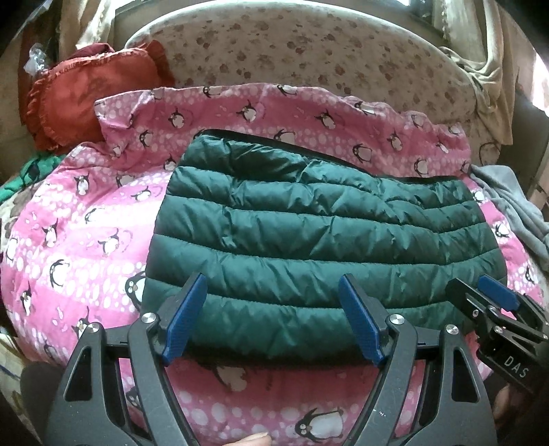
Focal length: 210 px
Query: Kindly provide the distance between the spot at x=280, y=396 and the spot at x=421, y=103.
[1] 74.3 cm [2] 237.9 cm [3] 132.9 cm
Result: [1]
Query: camera to the spot at x=302, y=160 distance pls
[1] 44.7 cm [2] 87.9 cm [3] 22.7 cm
Result: [3]
Query: Of the spot at x=280, y=396 and the spot at x=421, y=103, which lies nearer to the camera?
[1] the spot at x=280, y=396 [2] the spot at x=421, y=103
Result: [1]
Query: how far the spot at x=302, y=160 from the spot at x=221, y=75
[1] 41.6 cm [2] 89.7 cm
Result: [1]
Query: Say the depth of the spot at x=159, y=157.
[1] 19.0 cm [2] 29.5 cm [3] 45.8 cm [4] 71.3 cm
Result: [3]
Query: Estimate how far from the lens the spot at x=221, y=75 is.
[1] 20.9 cm [2] 44.2 cm
Result: [2]
